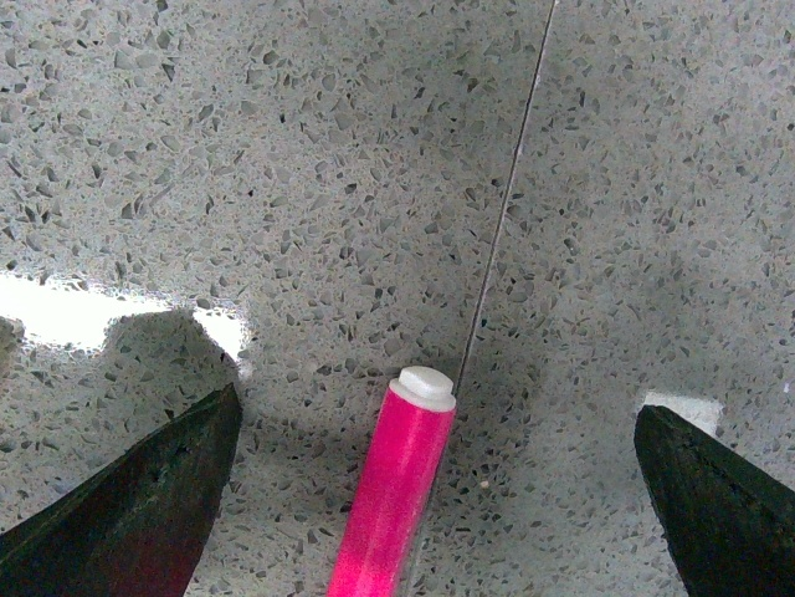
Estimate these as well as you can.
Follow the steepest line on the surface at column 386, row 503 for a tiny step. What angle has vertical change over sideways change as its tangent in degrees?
40 degrees.
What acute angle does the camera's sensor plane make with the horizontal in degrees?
15 degrees.
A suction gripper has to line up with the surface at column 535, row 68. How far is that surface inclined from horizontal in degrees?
0 degrees.
